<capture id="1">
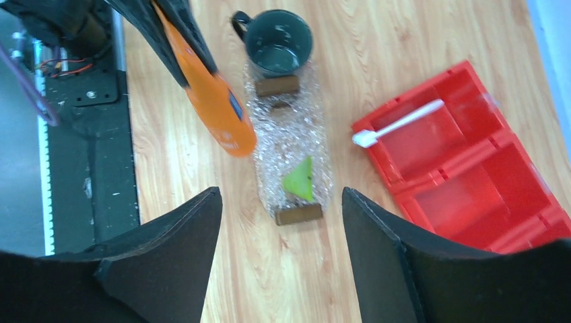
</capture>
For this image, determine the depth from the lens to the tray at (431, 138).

approximately 47.1 centimeters

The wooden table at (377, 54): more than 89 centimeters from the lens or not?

nope

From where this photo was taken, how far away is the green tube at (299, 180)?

approximately 31.2 centimeters

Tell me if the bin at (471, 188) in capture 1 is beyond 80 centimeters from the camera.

nope

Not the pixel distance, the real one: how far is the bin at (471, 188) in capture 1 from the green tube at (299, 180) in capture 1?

approximately 32.5 centimeters

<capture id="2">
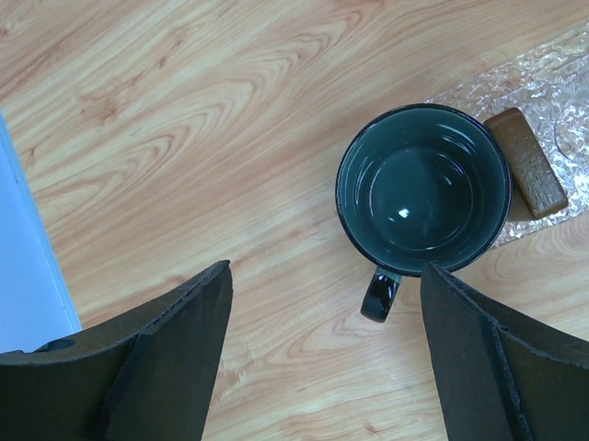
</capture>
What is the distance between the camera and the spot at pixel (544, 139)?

approximately 25.7 centimeters

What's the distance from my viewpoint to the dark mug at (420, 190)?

approximately 28.0 centimeters

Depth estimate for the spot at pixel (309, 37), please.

approximately 31.6 centimeters

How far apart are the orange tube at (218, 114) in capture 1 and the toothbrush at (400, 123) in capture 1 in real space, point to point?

approximately 34.6 centimeters

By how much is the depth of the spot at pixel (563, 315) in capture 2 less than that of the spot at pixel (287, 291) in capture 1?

16.7 centimeters

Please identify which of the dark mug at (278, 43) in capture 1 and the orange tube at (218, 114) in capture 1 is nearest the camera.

the orange tube

